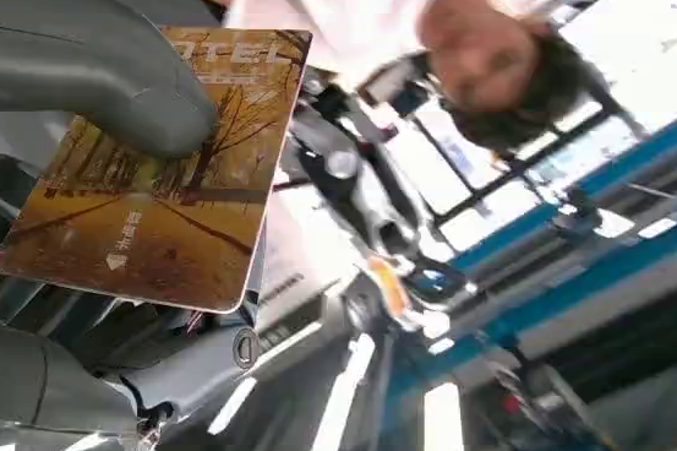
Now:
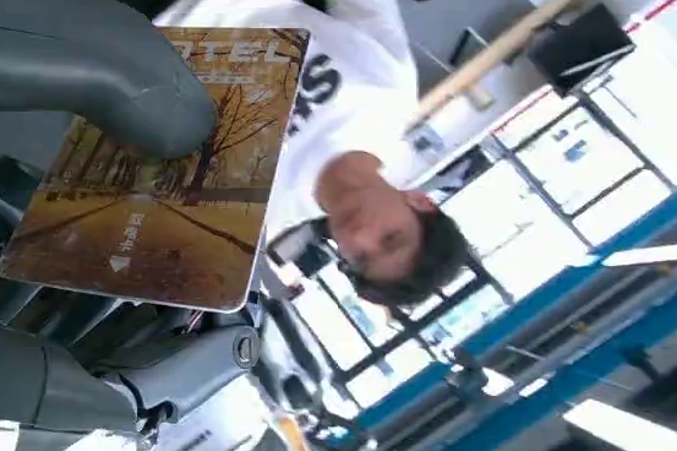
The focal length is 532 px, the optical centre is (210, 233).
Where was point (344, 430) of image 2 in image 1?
[439, 274]
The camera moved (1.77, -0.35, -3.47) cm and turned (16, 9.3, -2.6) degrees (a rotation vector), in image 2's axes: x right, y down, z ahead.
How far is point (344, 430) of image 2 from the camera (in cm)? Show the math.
Match in image 1: (439, 274)
Lens distortion: small
Without the rotation = (439, 274) rotated by (-16, -9.3, 2.6) degrees = (348, 433)
Disparity in x = 348 - 344 = 4 px, too small to triangulate
Estimated depth ≈ 192.9 cm
